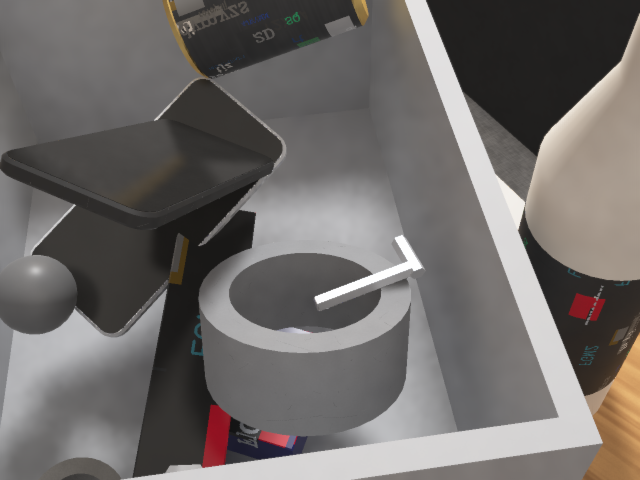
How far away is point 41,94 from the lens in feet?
1.965

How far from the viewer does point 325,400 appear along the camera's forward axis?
353mm

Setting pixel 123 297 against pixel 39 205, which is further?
pixel 39 205

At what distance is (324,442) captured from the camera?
46.3 centimetres

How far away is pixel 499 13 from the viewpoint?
179.0 centimetres

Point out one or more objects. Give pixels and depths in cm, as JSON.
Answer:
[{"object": "hex key", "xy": [376, 279], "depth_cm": 38.4}]

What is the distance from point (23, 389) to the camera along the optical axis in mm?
491

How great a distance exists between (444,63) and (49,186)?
0.726 ft

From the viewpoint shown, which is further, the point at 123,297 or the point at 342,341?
the point at 123,297

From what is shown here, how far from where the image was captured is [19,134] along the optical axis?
1.923ft

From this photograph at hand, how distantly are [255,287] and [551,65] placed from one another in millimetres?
1461

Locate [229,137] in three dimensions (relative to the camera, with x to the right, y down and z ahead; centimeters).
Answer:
(-5.5, -6.3, 47.3)

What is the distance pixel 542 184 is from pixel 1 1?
1.302ft

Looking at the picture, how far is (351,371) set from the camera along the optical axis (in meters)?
0.350

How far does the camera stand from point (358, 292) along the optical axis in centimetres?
38.3

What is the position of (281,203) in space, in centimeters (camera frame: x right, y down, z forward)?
(-2.9, -2.8, 58.8)

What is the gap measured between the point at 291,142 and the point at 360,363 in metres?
0.314

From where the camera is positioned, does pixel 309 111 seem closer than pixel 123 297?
No
